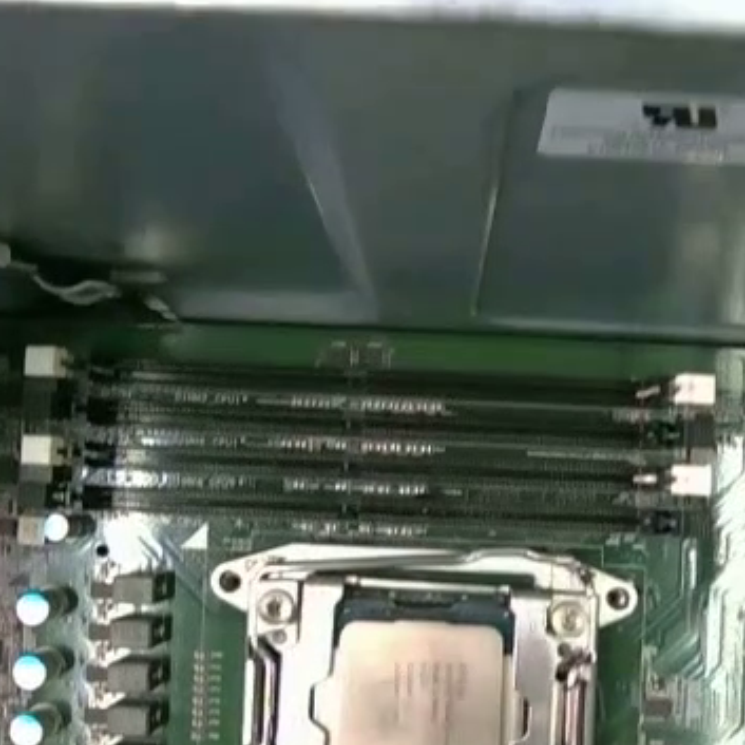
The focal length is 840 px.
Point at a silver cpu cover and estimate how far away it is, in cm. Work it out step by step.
Location: (467, 670)
Edges: (245, 702), (591, 715)
Apparent span = √((591 − 245)² + (715 − 702)²) = 346 px
Actual span ≈ 8.2 cm
Distance = focal length × actual span / apparent span = 840 × 8.2 / 346 = 19.9 cm
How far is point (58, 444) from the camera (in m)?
0.188
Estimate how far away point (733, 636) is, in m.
0.204
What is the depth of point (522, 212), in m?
0.128
